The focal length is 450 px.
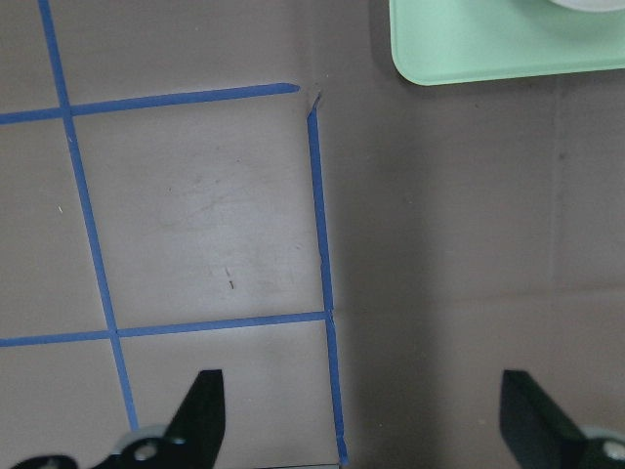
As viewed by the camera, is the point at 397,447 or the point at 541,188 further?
the point at 397,447

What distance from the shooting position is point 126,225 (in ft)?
1.52

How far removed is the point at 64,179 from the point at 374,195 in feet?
1.02

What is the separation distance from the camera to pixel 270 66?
431 mm

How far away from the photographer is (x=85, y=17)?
0.42 metres

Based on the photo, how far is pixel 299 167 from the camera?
0.45m

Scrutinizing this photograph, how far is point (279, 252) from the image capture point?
0.47 metres

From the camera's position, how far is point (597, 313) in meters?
0.49

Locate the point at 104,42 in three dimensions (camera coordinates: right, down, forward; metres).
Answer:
(-0.199, -0.183, 0.426)

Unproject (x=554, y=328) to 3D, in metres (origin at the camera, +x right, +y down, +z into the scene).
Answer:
(0.259, 0.100, 0.491)

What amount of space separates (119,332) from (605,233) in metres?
0.52

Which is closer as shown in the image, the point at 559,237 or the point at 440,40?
the point at 440,40

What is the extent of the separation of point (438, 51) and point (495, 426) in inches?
16.16

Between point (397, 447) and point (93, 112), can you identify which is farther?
point (397, 447)

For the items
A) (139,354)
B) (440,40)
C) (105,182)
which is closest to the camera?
(440,40)

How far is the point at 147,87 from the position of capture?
0.43m

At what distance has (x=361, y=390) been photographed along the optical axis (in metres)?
0.51

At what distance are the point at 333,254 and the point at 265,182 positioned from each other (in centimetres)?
10.2

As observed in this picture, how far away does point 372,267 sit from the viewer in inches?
18.68

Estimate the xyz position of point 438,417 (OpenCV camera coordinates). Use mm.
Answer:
(140, 205, 513)

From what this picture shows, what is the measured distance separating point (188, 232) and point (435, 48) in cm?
29.9

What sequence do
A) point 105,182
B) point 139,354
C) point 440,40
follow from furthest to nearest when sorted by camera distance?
1. point 139,354
2. point 105,182
3. point 440,40

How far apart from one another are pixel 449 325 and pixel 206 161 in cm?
30.8
